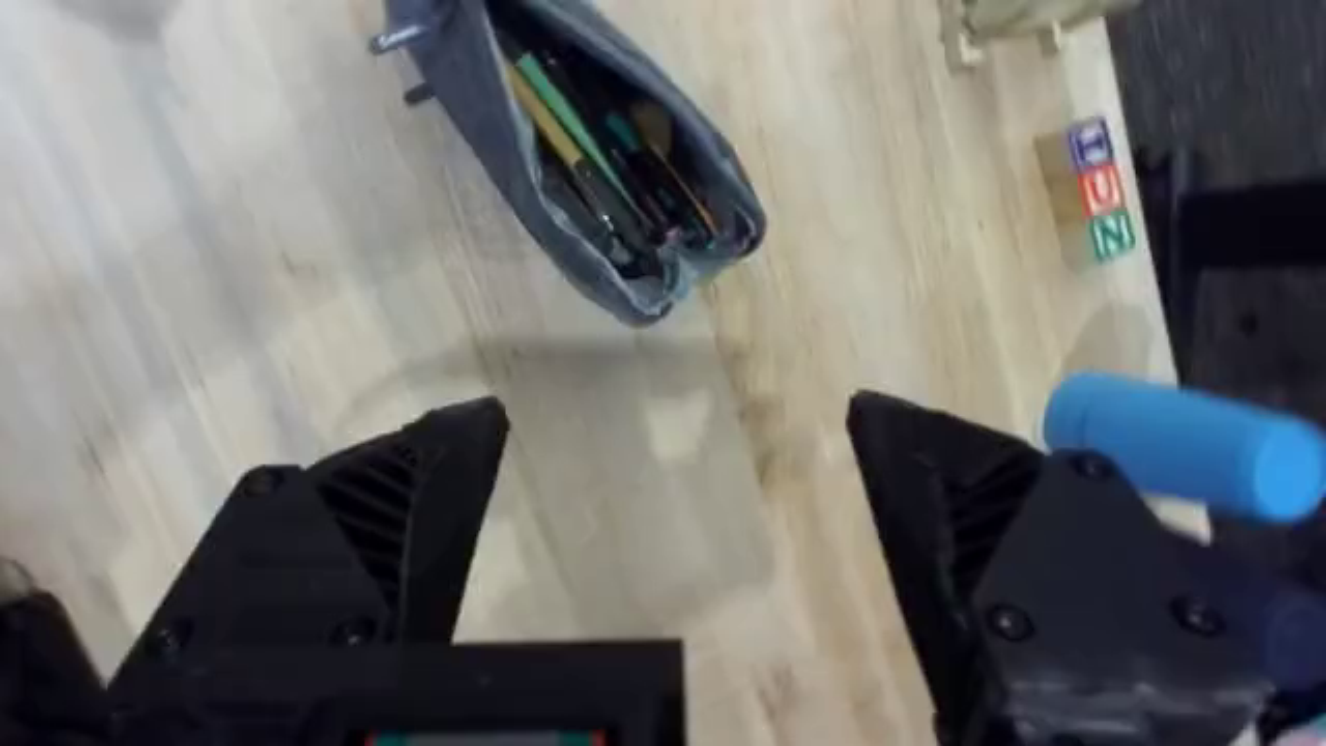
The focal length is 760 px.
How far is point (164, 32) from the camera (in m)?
0.380
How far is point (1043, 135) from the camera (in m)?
0.494
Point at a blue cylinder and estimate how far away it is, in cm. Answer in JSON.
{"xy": [1182, 444], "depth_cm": 42.6}
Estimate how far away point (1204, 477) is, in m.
0.412
